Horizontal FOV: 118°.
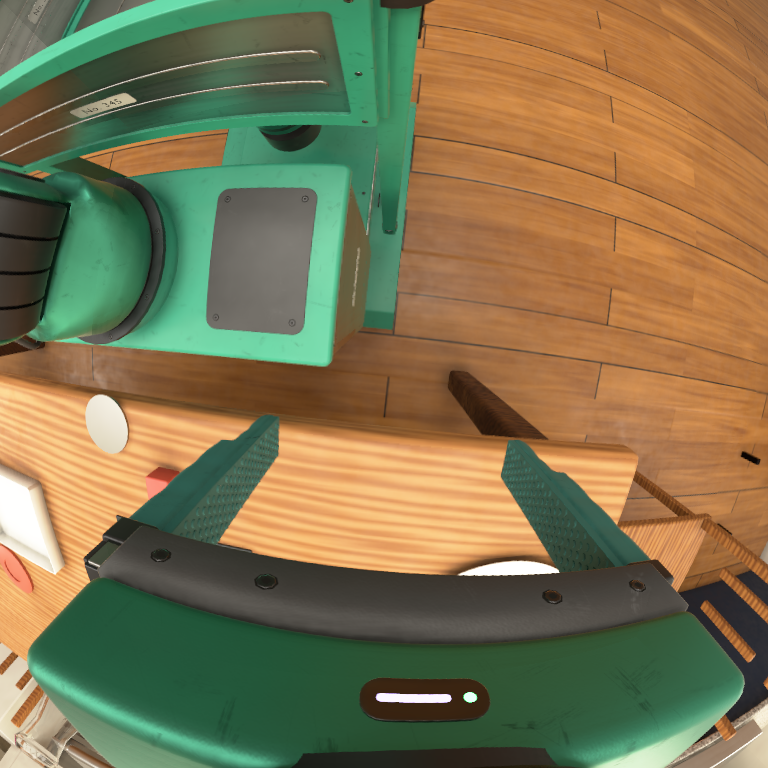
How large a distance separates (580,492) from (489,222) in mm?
1092

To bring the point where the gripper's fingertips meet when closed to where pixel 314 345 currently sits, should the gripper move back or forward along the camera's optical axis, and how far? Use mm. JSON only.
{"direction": "forward", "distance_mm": 153}

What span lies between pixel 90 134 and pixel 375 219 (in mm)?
766

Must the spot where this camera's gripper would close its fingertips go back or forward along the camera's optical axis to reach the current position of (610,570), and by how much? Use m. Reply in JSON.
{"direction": "back", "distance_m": 0.134}

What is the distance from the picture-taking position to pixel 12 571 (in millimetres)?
466

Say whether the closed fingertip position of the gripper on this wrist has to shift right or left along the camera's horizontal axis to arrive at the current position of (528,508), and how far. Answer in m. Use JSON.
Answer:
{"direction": "right", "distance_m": 0.063}

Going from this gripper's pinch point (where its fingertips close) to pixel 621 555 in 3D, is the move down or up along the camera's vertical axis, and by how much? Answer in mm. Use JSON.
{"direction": "down", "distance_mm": 17}

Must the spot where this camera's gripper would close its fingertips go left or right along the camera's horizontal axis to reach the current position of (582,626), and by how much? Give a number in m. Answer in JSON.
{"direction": "right", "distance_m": 0.033}

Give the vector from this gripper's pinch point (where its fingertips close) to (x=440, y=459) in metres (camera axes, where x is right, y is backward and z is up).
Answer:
(0.056, -0.192, -0.046)

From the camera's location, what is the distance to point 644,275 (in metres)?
1.07

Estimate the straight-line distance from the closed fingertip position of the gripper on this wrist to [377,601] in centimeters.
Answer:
14.3

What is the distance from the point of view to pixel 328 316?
1.155ft

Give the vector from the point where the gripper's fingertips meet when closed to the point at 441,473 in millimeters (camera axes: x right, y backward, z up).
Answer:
(58, -195, -62)

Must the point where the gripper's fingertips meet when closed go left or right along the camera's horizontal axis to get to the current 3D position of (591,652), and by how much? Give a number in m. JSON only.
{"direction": "right", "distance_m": 0.032}

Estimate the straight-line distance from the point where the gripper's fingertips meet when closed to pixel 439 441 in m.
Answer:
0.20

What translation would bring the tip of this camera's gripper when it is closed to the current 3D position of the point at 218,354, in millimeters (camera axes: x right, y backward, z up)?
(-177, -156, 67)

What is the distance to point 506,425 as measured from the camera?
0.59 m

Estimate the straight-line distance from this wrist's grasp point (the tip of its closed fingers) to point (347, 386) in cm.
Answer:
96.1

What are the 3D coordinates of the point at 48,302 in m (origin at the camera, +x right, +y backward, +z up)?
(-0.280, -0.218, 0.068)

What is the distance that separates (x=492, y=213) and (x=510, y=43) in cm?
73.2
